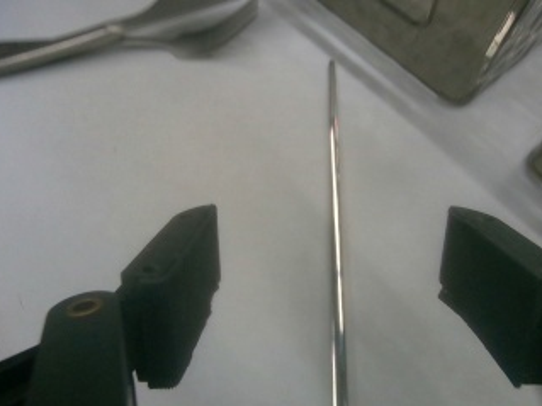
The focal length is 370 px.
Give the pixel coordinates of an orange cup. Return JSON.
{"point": null}
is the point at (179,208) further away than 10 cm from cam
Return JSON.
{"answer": true}
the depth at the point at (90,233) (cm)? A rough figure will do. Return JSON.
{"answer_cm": 18}
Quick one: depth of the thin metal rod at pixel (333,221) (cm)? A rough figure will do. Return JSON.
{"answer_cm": 17}
